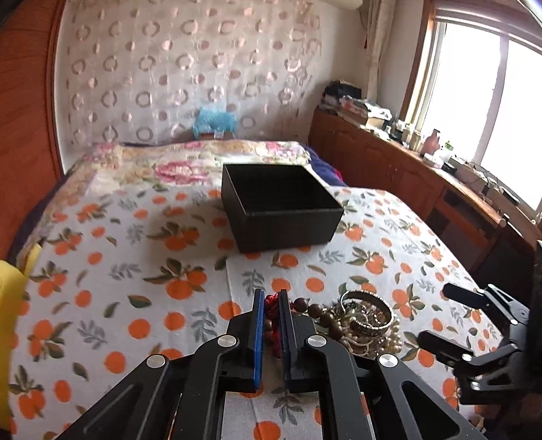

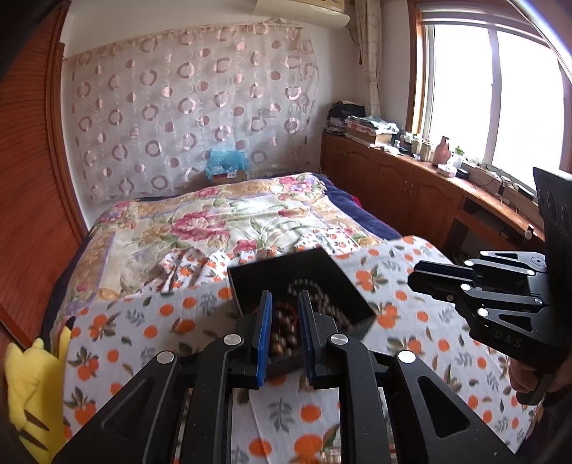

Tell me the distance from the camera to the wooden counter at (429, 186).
114.5 cm.

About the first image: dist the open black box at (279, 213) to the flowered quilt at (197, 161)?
104.1 cm.

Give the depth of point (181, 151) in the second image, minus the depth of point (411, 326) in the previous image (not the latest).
142.3 cm.

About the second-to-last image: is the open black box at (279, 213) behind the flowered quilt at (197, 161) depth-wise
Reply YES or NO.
NO.

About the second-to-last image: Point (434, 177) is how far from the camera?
110.8 cm.

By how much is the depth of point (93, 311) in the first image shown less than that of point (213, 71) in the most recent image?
117.8 cm.

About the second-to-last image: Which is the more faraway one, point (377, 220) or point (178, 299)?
Point (377, 220).

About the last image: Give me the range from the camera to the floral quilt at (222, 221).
100.3 cm.

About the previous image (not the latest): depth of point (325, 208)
30.8 cm.

